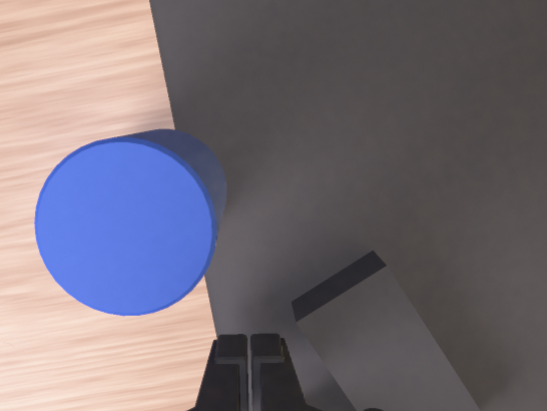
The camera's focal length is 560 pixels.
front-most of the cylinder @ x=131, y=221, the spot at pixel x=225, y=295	the cylinder @ x=131, y=221
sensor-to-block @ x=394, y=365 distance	5.6 inches
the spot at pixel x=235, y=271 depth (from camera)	6.0 inches
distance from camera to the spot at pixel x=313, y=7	5.6 inches
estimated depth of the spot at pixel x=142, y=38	5.6 inches
